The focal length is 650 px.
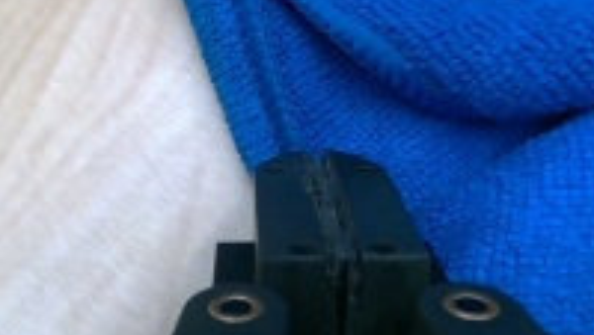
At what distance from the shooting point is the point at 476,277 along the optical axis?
9.6 cm

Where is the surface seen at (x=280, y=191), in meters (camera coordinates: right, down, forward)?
(-0.003, 0.004, 0.096)

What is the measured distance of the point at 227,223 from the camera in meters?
0.117

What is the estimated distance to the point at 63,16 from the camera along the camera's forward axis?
138mm

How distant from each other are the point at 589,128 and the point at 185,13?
8.1 centimetres

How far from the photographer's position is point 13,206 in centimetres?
12.0

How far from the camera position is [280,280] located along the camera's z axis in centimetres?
8.1

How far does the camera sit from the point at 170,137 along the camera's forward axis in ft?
0.410

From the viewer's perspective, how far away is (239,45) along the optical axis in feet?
0.380

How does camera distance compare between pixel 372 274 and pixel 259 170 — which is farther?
pixel 259 170

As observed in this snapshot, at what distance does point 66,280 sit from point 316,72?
0.193 feet

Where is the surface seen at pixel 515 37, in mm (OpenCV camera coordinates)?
(34, -20, 106)

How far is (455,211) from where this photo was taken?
4.06 inches

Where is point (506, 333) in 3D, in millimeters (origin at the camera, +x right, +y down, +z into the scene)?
(23, 19, 71)

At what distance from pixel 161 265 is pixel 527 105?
6.7cm

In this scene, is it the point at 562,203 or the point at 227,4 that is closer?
the point at 562,203

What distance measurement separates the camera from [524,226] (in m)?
0.098

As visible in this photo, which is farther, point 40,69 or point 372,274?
point 40,69

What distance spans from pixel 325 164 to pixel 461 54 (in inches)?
1.11

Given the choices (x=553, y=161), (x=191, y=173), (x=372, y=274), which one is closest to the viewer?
(x=372, y=274)

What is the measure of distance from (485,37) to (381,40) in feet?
0.055

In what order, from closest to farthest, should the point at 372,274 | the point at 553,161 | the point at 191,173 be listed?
1. the point at 372,274
2. the point at 553,161
3. the point at 191,173
